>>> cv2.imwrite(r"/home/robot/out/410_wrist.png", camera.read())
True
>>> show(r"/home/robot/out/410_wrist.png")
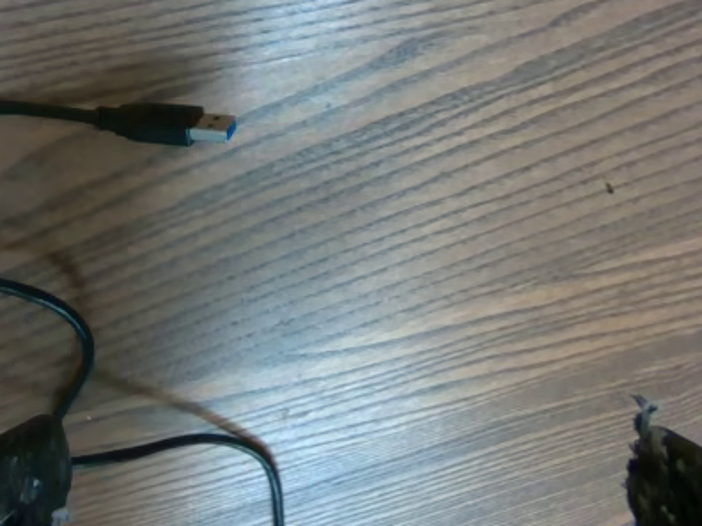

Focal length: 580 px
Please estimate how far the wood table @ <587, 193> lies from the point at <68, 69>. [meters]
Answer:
0.221 metres.
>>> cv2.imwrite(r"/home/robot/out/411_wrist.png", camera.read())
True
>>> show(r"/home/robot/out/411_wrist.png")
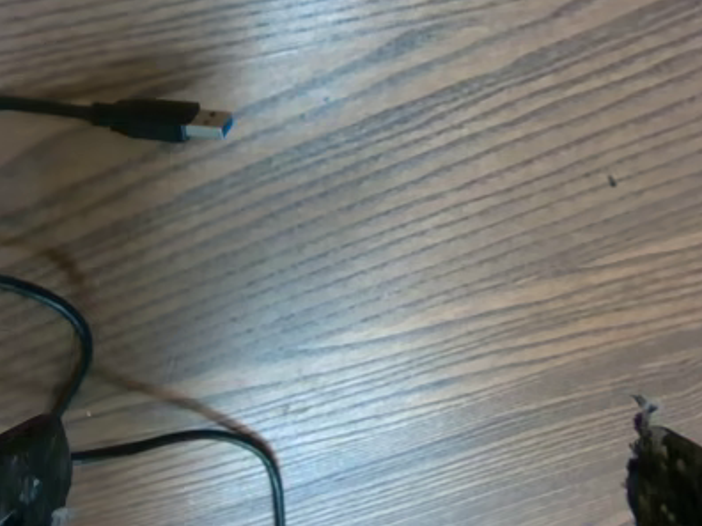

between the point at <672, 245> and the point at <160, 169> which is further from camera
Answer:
The point at <672, 245>.
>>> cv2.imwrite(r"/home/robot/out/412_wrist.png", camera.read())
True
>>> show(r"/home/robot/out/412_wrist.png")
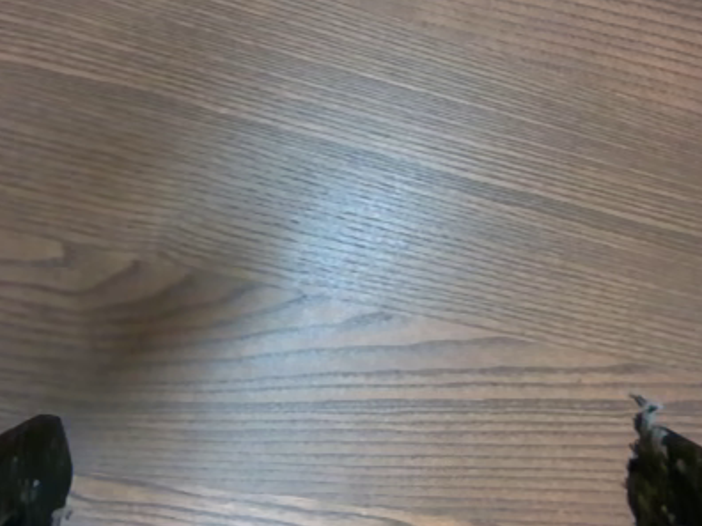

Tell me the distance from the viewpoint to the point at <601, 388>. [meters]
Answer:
0.392 metres.
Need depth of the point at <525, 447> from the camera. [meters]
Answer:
0.382 metres.
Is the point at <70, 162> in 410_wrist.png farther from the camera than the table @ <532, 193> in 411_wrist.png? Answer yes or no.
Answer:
No.
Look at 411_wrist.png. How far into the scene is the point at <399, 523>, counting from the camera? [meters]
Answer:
0.304 metres.
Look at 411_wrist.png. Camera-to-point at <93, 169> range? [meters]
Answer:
0.213 metres.
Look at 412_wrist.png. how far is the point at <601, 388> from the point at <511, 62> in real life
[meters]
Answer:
0.227 metres.
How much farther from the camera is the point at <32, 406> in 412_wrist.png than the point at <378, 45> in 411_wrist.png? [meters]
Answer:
0.093 metres.
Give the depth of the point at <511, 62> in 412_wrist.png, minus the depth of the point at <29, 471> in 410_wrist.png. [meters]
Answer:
0.276 metres.
